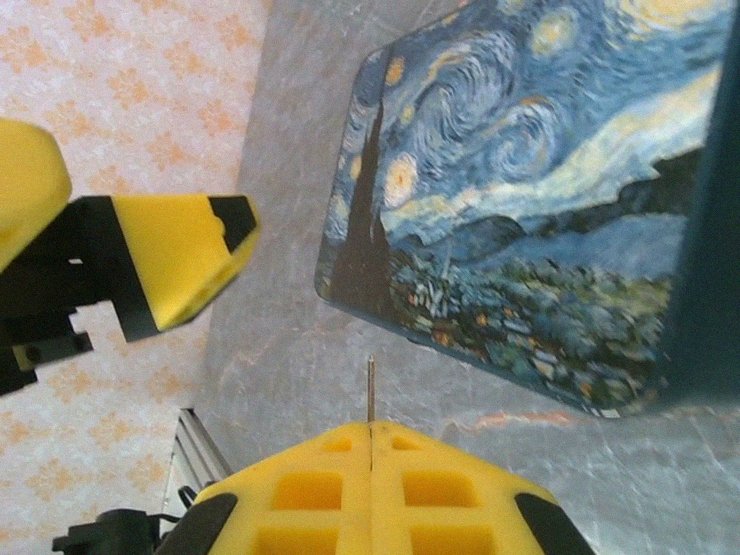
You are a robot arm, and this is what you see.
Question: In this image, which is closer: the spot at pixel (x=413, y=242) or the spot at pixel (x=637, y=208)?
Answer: spot at pixel (x=637, y=208)

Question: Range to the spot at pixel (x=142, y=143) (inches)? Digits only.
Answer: 25.9

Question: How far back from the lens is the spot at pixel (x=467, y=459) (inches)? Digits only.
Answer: 2.9

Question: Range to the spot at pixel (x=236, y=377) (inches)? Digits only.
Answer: 21.0

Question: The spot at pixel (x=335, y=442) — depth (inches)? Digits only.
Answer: 3.2

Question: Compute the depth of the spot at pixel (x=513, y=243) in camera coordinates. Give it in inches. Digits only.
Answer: 5.3

